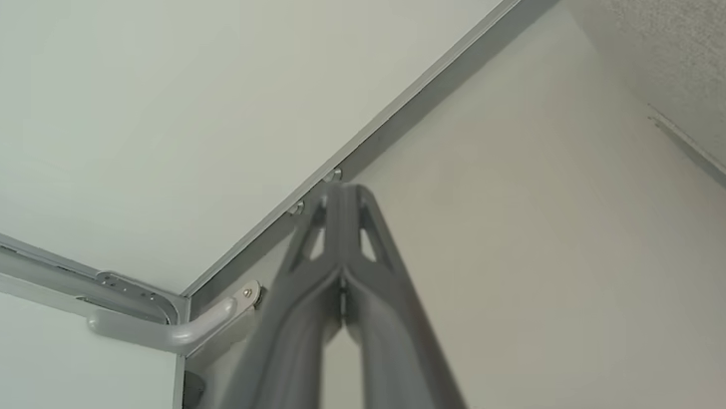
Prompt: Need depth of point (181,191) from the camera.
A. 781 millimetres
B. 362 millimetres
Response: A

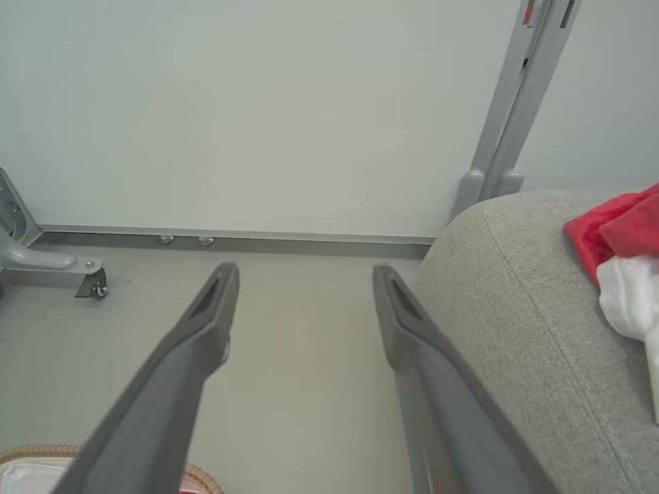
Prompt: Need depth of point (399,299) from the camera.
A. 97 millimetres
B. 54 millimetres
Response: A

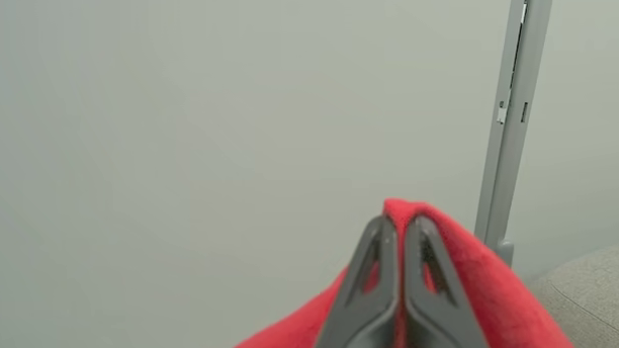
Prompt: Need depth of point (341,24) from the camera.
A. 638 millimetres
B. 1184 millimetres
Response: A

